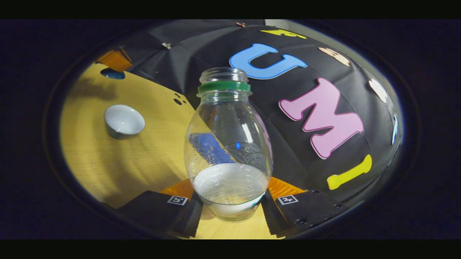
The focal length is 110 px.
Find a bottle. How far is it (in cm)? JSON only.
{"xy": [228, 150], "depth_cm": 6.9}
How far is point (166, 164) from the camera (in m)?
0.187
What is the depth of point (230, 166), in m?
0.069
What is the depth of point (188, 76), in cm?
54.5
